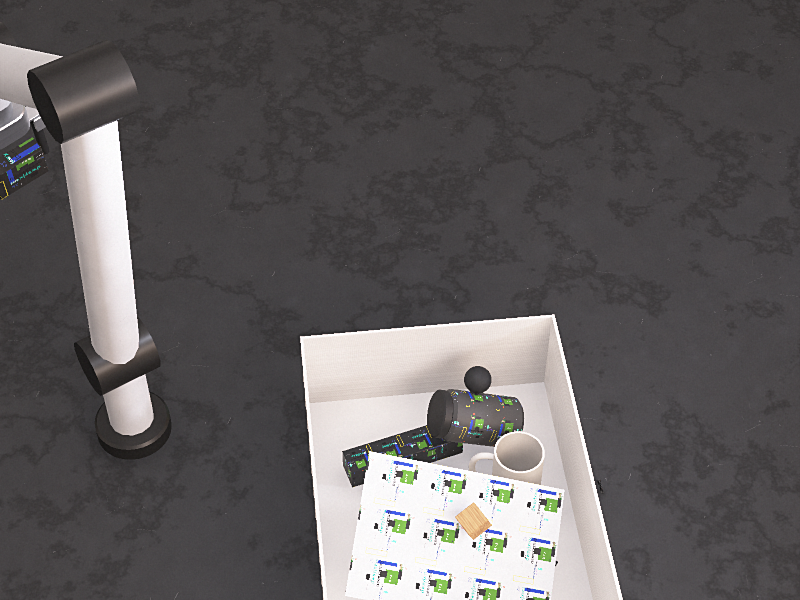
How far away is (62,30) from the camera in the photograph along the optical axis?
302.9 centimetres

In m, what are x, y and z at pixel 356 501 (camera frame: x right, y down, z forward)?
(-0.067, 0.312, 2.278)

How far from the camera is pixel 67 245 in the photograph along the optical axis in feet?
8.64

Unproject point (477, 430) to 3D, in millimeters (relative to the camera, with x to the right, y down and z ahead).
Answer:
(119, 200, 2251)

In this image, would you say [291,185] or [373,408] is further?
[291,185]

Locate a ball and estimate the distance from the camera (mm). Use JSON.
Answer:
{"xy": [477, 379], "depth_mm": 2253}

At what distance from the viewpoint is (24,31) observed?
3.03 meters

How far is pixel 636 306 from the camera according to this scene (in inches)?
100.10

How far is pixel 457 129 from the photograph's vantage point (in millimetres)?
2835

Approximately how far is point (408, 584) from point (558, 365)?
42.9 cm

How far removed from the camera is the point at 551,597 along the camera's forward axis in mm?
2169

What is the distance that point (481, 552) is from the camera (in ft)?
6.97

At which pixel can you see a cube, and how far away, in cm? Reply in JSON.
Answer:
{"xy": [473, 521], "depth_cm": 209.0}

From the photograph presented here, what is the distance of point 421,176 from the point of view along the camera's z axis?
2.75 metres

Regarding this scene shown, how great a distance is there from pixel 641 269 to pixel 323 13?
3.042 ft

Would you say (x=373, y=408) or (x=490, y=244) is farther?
(x=490, y=244)

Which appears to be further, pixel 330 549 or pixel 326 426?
pixel 326 426

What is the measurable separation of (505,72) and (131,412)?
1112 millimetres

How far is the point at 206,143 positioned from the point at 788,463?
123.0 cm
